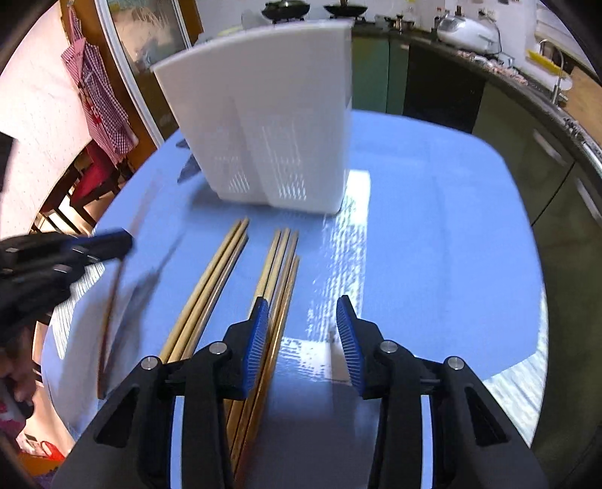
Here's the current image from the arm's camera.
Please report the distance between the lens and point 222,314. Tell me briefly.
The estimated depth of point 222,314 from the camera is 17.9 centimetres.
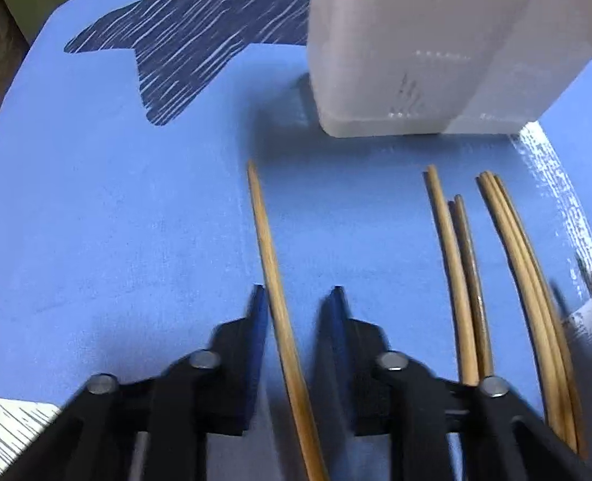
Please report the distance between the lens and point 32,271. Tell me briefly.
The estimated depth of point 32,271 from the camera is 12.9 centimetres.
